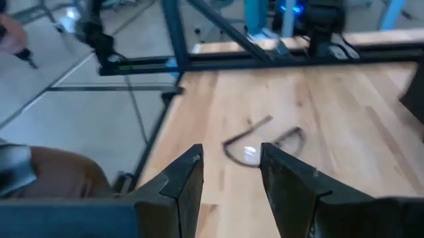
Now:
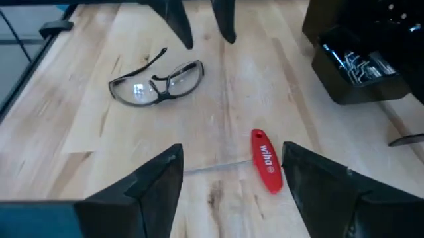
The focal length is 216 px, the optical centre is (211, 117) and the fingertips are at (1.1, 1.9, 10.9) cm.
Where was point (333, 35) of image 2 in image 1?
out of view
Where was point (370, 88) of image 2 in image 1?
out of view
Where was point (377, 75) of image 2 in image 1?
out of view
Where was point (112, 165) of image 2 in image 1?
[236, 219]
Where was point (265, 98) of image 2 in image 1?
[371, 169]
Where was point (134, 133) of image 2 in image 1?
[250, 191]
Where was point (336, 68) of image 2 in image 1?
out of view
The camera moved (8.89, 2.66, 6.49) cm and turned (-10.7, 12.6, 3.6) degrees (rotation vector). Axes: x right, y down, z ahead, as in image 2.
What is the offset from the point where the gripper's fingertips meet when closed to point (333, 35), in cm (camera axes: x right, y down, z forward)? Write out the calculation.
Same point in image 1: out of view, so can't triangulate
Depth ≈ 28.5 cm
Right of the camera ≈ 16.3 cm
Down from the camera ≈ -11.0 cm
From the fingertips = (right, down, depth) - fingertips = (16.3, -11.0, 28.5) - (1.1, 1.9, 10.9) = (15.2, -12.9, 17.6) cm
Between the fingers? no
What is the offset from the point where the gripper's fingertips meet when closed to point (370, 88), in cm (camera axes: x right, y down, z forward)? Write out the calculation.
Same point in image 1: out of view, so can't triangulate
Depth ≈ 24.6 cm
Right of the camera ≈ 18.3 cm
Down from the camera ≈ -3.3 cm
From the fingertips = (right, down, depth) - fingertips = (18.3, -3.3, 24.6) - (1.1, 1.9, 10.9) = (17.2, -5.2, 13.7) cm
Between the fingers? no
